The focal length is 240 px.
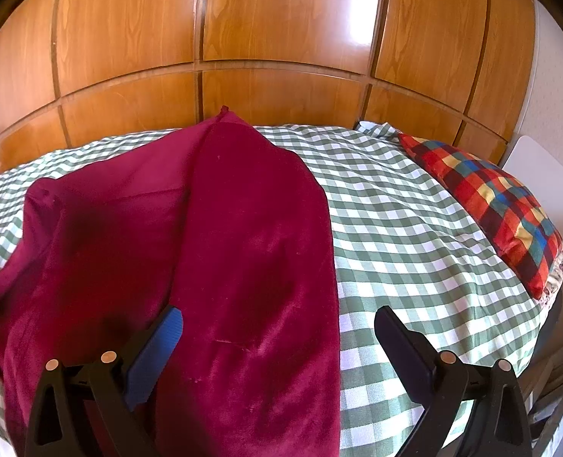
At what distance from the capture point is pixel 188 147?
0.285 m

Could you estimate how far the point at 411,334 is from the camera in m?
0.076

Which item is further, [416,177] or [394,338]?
[416,177]

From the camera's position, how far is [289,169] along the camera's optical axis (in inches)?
10.19

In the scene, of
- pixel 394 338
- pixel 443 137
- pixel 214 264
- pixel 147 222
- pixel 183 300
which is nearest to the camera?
pixel 394 338

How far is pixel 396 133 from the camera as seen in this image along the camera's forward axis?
0.481 meters

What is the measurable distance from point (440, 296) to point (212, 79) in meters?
0.554

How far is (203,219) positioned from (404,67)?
609mm

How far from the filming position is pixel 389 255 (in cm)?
22.5

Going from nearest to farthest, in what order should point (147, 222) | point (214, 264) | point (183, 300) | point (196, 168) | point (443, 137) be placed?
point (183, 300) → point (214, 264) → point (147, 222) → point (196, 168) → point (443, 137)

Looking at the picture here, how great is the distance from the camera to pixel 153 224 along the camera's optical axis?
19.3 centimetres

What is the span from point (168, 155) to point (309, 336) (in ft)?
0.878

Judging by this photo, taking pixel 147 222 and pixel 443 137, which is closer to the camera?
pixel 147 222

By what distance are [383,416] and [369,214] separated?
22.1 cm

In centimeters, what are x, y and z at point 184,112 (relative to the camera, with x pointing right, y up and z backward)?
(-22.5, 27.4, -46.5)

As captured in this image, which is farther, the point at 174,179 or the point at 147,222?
the point at 174,179

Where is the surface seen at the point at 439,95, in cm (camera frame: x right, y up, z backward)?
(45.8, 39.5, -48.5)

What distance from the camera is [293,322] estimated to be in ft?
0.472

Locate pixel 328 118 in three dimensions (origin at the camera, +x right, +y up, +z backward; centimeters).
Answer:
(11.5, 27.4, -53.0)

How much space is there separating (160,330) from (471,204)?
426mm

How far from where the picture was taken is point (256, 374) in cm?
11.5

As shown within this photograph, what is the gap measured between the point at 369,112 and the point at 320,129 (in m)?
0.186

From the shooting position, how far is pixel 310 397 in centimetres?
10.8
